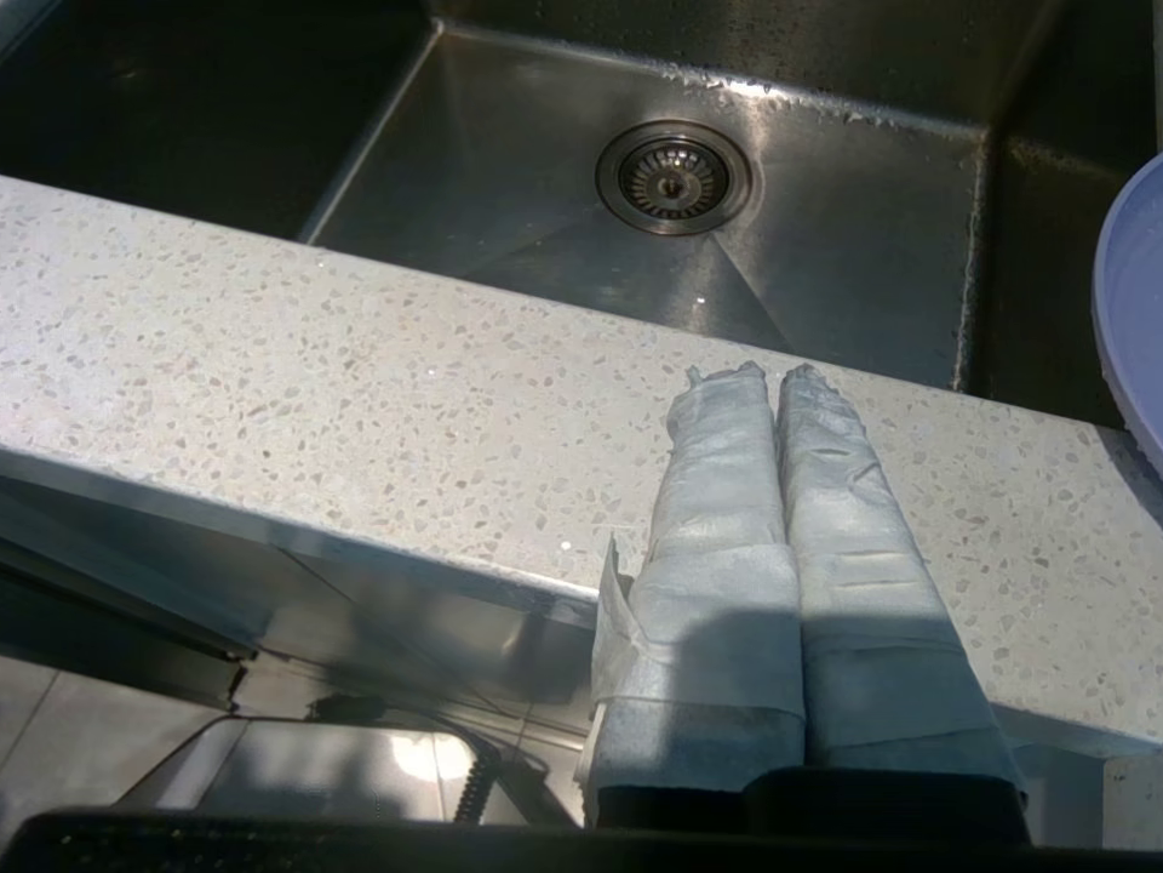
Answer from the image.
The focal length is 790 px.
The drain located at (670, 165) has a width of 12.3 cm.
